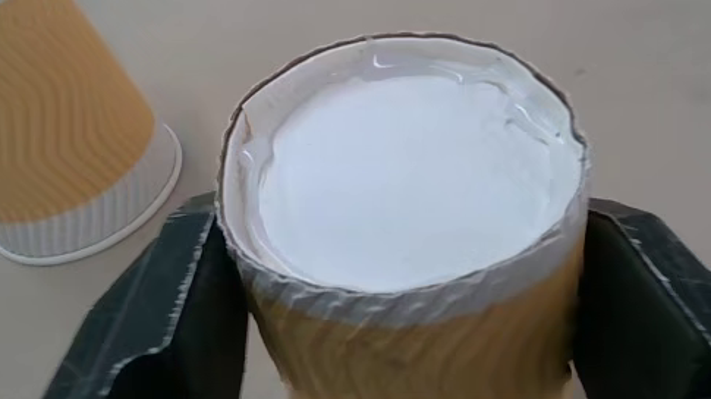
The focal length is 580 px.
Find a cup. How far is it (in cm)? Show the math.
Position in the image: (406, 185)
Edge pixels: (229, 247), (582, 247)
Size in pixels = 582 - 229 = 353 px
Physical size: about 4.6 cm
Depth = focal length * physical size / size in pixels = 580 * 4.6 / 353 = 7.6 cm
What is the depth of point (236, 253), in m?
0.076
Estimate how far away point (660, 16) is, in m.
0.217
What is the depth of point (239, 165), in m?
0.087
